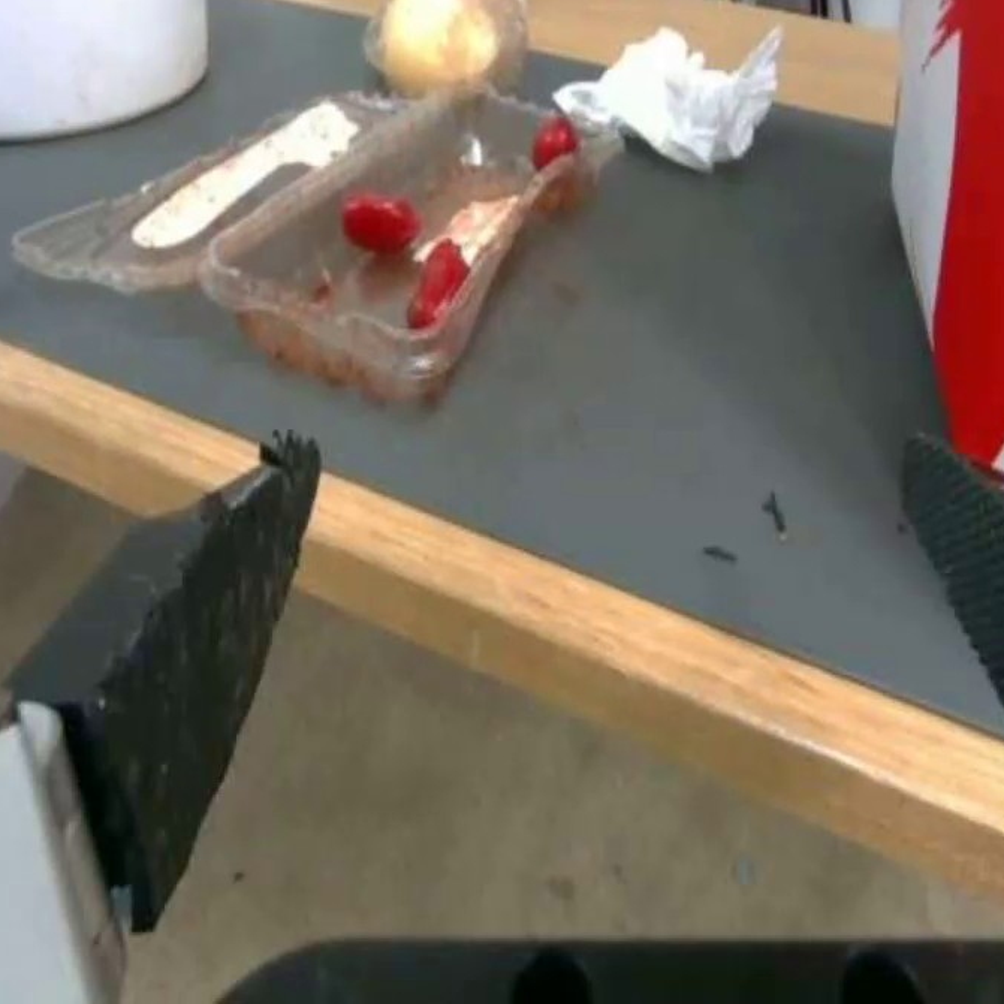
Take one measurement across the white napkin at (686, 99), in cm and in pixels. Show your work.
Real size ≈ 13.7 cm
Edge pixels: (555, 99), (772, 99)
Size in the image = 772 − 555 = 217 px
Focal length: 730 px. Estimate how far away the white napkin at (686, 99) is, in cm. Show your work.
Distance from the camera = focal length × real size ÷ size in the image = 730 × 13.7 ÷ 217 = 46.1 cm
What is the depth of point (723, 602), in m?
0.224
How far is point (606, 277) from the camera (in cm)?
34.4
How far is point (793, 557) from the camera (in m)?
0.238
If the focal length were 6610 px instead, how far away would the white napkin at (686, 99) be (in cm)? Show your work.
Distance from the camera = focal length × real size ÷ size in the image = 6610 × 13.7 ÷ 217 = 417.3 cm
